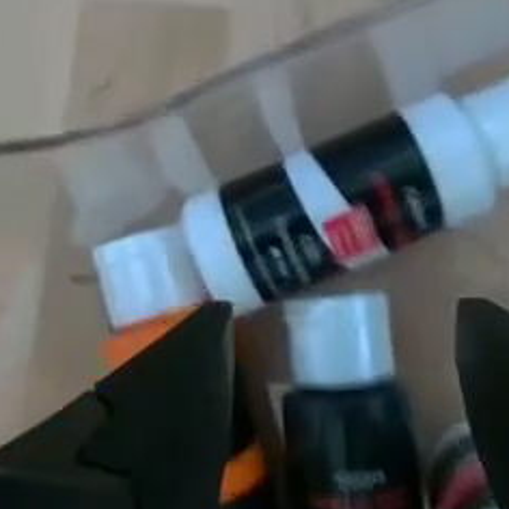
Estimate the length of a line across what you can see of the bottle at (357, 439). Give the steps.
Actual size: about 3.0 cm
Endpoints: (285, 447), (412, 434)
Size in the image = sqrt((412 - 285)^2 + (447 - 434)^2) = 128 px
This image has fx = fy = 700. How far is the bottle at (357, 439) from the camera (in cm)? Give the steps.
Distance = focal length * actual size / size in the image = 700 * 3.0 / 128 = 16.4 cm
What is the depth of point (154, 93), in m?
0.208
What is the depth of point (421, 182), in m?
0.163
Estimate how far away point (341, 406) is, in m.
0.159
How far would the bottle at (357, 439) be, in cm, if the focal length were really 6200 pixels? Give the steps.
Distance = focal length * actual size / size in the image = 6200 * 3.0 / 128 = 145.3 cm
